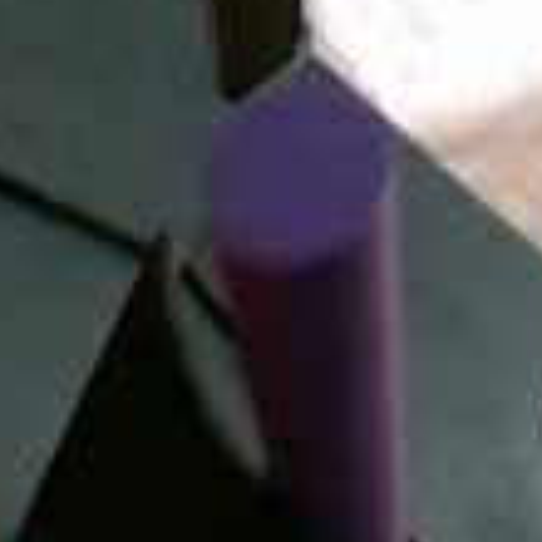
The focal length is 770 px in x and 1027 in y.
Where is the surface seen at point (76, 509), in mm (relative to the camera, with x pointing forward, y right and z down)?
(200, -49, 46)

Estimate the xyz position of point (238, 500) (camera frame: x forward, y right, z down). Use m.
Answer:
(0.169, -0.007, 0.038)

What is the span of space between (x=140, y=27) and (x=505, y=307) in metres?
0.26

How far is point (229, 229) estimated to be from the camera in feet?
0.41

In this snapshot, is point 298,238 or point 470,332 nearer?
point 298,238

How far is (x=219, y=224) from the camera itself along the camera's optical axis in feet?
0.41

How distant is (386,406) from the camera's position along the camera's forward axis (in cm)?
15.0

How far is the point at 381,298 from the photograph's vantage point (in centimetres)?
13.2

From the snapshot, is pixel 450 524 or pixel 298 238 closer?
pixel 298 238

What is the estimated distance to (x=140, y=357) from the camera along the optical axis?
19.5 cm

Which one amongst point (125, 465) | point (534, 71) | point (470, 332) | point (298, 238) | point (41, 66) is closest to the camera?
point (298, 238)

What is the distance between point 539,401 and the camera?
430mm

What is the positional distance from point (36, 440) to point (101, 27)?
264 mm

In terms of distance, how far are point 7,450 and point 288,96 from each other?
14.3 cm

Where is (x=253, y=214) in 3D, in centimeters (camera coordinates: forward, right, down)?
(12.5, -0.2, -0.7)

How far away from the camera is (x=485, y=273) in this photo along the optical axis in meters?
0.49

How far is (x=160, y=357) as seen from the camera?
19.1 cm

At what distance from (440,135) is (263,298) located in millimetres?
551

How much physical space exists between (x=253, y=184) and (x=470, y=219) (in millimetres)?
424

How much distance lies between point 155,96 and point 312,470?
373 mm

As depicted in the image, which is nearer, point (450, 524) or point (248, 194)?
point (248, 194)

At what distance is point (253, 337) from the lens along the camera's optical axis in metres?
0.13

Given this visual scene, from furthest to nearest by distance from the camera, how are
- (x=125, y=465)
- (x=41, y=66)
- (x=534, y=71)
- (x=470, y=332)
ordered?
(x=534, y=71), (x=470, y=332), (x=41, y=66), (x=125, y=465)
